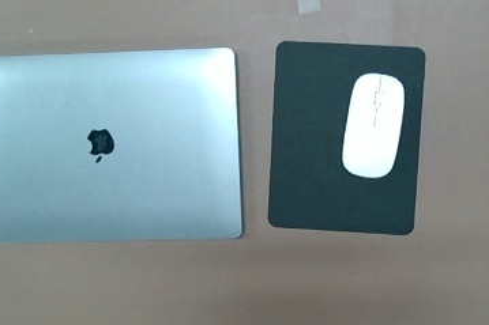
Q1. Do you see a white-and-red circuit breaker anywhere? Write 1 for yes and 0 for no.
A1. 0

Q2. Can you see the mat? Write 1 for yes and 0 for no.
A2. 1

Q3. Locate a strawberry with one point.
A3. I can't tell, because I don't see any strawberry.

